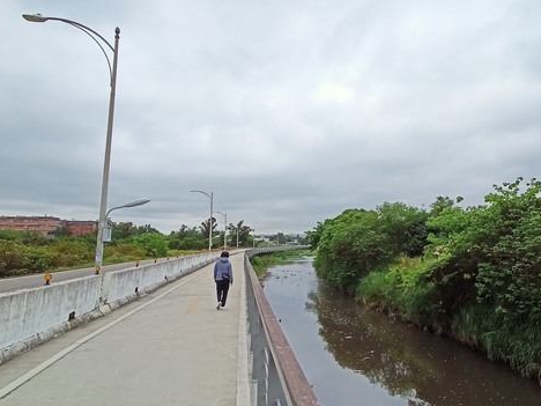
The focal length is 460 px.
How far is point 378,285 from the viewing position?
79.8ft

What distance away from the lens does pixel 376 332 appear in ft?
61.6

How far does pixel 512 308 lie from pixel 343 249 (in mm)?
19639

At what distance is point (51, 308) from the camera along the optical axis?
9.86m

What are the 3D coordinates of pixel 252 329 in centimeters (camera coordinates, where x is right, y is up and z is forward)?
(-28, -206, 767)

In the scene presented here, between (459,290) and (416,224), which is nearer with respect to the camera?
(459,290)

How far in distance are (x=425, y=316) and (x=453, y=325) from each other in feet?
5.69

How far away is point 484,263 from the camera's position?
14.0 meters

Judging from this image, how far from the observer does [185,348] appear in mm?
8807

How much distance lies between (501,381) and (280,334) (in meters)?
10.3

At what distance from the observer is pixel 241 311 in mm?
13756

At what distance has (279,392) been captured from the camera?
3.47 m

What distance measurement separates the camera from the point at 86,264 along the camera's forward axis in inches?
1701

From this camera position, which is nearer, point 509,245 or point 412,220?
point 509,245

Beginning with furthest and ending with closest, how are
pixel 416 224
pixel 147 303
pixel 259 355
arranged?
1. pixel 416 224
2. pixel 147 303
3. pixel 259 355

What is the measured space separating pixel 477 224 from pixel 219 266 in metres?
8.17

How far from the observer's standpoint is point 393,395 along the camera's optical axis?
11873 millimetres

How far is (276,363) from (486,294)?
1324cm

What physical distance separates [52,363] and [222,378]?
2895 millimetres

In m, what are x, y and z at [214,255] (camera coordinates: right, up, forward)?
(-6.79, -6.39, 57.74)

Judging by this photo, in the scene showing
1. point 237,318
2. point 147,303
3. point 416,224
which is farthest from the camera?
point 416,224

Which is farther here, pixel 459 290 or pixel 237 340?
pixel 459 290

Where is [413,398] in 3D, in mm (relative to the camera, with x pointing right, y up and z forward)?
(3600, -4910, 11533)
